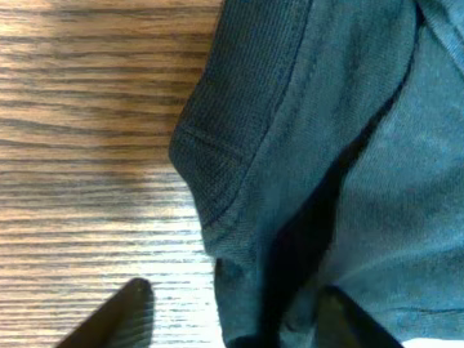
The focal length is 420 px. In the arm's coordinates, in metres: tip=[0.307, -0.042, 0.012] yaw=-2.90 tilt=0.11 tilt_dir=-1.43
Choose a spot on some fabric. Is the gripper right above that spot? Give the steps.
Fabric: pixel (409, 147)
Where the gripper would land: (233, 265)
Error right in the image ≈ 0.044 m
Error up in the image ≈ 0.030 m
Image right, in the arm's axes = (cos(yaw), sin(yaw)) = (cos(-2.90), sin(-2.90)) = (-0.971, -0.239)
Image up, in the arm's axes = (-sin(yaw), cos(yaw)) = (0.239, -0.971)
Move = error right × image right + error up × image up = 0.044 × (-0.971, -0.239) + 0.030 × (0.239, -0.971) = (-0.036, -0.040) m
Goal = tip + move = (0.307, -0.042) + (-0.036, -0.040) = (0.271, -0.082) m
Length of the move = √((-0.036)² + (-0.040)²) = 0.054 m
Lined up (within 0.02 m)? 0.054 ≥ 0.02, so no
